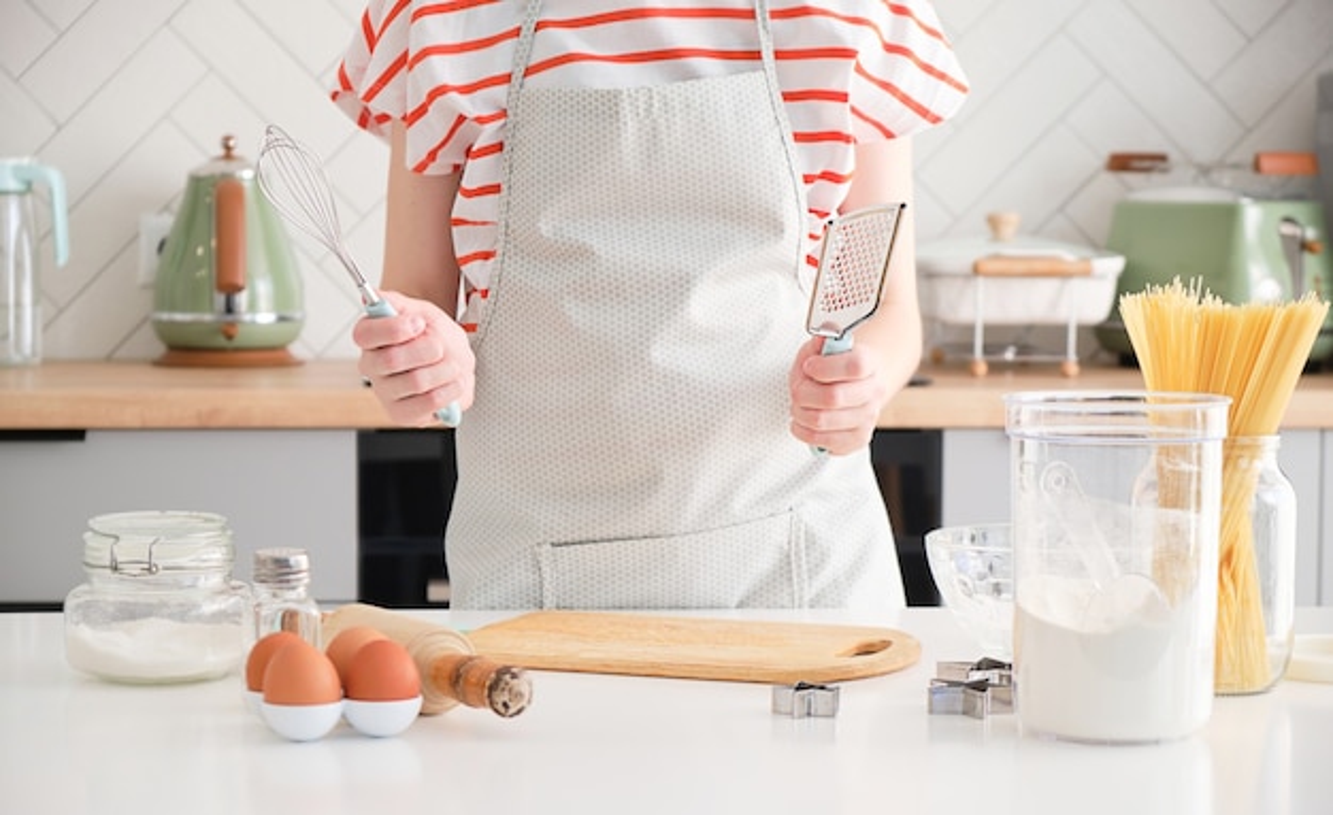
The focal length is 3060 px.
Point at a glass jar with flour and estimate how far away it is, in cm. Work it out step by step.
Pixel: (1116, 562)
Edge pixels: (1112, 741), (1116, 396)
Span in the image = √((1116 − 1112)² + (741 − 396)²) = 345 px
Physical span ≈ 18.6 cm
Depth = focal length × physical span / span in the image = 3060 × 18.6 / 345 = 165.0 cm
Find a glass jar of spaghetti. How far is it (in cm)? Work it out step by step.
Pixel: (1255, 567)
Edge pixels: (1253, 692), (1259, 437)
Span in the image = √((1259 − 1253)² + (692 − 437)²) = 255 px
Physical span ≈ 14.7 cm
Depth = focal length × physical span / span in the image = 3060 × 14.7 / 255 = 176.4 cm
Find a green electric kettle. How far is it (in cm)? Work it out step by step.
Pixel: (226, 273)
Edge pixels: (224, 137), (228, 364)
Span in the image = √((228 − 224)² + (364 − 137)²) = 227 px
Physical span ≈ 25.6 cm
Depth = focal length × physical span / span in the image = 3060 × 25.6 / 227 = 345.1 cm
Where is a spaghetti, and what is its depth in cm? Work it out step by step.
Pixel: (1257, 409)
Edge pixels: (1210, 294), (1253, 690)
Span in the image = √((1253 − 1210)² + (690 − 294)²) = 398 px
Physical span ≈ 22.8 cm
Depth = focal length × physical span / span in the image = 3060 × 22.8 / 398 = 175.3 cm
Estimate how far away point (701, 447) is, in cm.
218.1
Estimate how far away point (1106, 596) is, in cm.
164.2
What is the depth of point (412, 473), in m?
3.156
